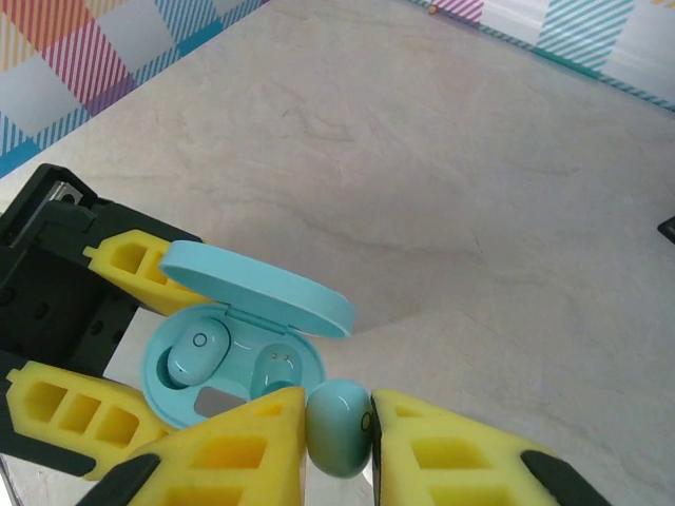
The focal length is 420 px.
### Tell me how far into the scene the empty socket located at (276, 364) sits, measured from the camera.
The depth is 0.132 metres.

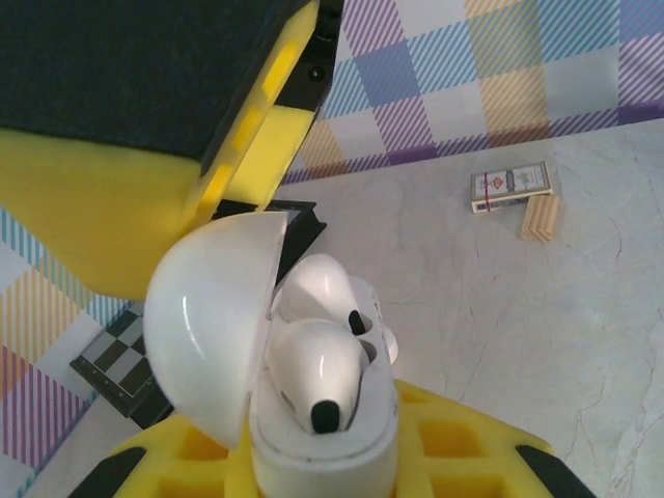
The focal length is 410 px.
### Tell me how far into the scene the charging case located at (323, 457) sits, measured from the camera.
The depth is 0.046 metres.

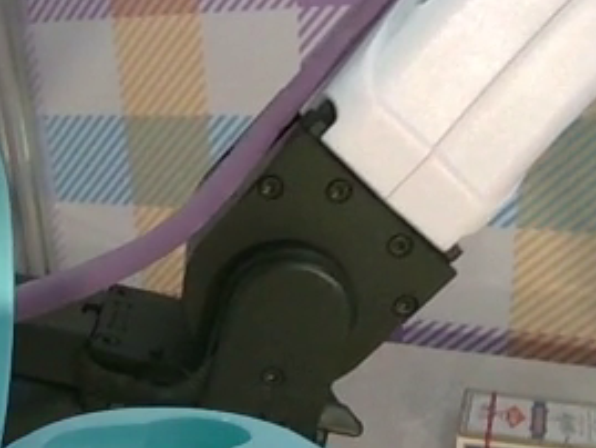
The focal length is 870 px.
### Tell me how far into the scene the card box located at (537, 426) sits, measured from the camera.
The depth is 0.548 metres.

